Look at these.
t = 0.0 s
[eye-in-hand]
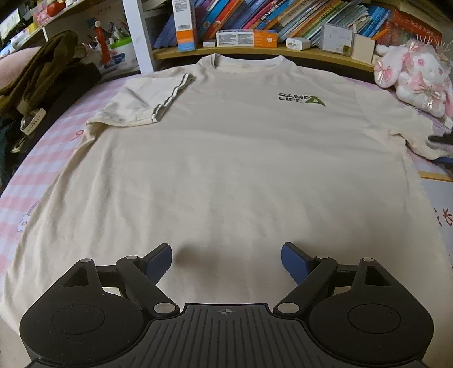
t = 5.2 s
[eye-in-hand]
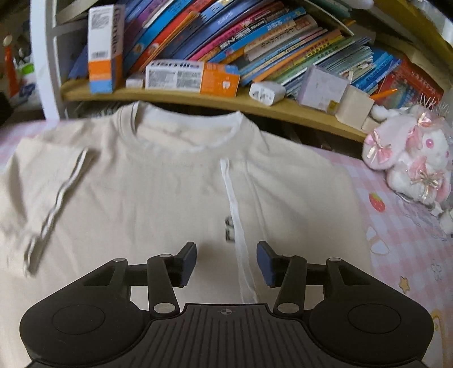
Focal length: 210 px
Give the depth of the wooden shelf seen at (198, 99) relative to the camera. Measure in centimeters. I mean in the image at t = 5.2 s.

29.4

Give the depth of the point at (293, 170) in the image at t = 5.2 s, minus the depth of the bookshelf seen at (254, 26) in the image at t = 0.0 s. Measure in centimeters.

-13.6

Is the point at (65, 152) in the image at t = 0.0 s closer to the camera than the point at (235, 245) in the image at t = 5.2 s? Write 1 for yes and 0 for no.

0

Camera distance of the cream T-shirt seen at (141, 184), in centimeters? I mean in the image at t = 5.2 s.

20.4

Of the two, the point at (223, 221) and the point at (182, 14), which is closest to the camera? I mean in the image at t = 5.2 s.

point at (223, 221)

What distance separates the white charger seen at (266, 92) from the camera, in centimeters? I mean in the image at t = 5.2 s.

29.9

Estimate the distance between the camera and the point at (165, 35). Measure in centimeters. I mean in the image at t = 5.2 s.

26.3

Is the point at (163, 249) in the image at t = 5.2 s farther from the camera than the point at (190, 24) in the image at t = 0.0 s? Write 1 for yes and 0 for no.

0

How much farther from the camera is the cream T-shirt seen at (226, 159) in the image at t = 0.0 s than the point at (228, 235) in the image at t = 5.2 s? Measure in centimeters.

3.1

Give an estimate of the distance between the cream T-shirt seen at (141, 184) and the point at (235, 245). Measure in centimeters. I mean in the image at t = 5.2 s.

11.2

